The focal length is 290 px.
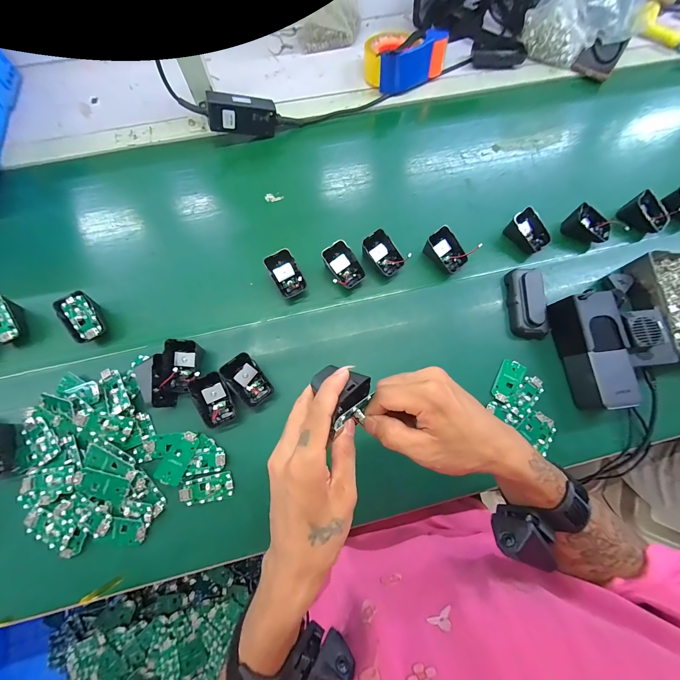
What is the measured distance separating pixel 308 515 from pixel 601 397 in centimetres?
40.6

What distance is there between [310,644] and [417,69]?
0.867m

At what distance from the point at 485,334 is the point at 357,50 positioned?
0.676 metres

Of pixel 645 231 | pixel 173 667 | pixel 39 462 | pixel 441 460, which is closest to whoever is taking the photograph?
pixel 441 460

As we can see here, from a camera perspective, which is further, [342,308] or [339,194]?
[339,194]

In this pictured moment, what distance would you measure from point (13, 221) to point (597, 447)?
115.0 centimetres

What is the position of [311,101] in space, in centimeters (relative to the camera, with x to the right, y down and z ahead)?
(-5.8, -48.0, 59.1)

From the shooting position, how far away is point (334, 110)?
1.922 feet

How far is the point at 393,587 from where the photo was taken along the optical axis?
30.0 cm

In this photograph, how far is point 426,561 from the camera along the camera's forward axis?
13.27 inches

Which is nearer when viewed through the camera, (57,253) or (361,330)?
(361,330)

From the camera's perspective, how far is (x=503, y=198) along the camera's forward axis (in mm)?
521

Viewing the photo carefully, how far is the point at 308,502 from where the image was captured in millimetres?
203

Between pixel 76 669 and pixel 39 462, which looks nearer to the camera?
pixel 39 462

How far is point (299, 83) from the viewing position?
619 mm

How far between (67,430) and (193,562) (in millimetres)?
234

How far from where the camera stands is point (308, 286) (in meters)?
0.495

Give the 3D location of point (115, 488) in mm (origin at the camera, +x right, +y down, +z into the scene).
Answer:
(-276, 183, 362)

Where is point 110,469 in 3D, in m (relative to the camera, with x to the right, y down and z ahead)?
(-0.282, 0.159, 0.362)

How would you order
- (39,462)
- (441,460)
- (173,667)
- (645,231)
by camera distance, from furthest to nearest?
(173,667), (645,231), (39,462), (441,460)

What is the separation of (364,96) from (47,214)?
27.81 inches

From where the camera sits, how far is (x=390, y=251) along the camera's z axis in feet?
1.546

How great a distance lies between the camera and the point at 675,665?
17.4 centimetres
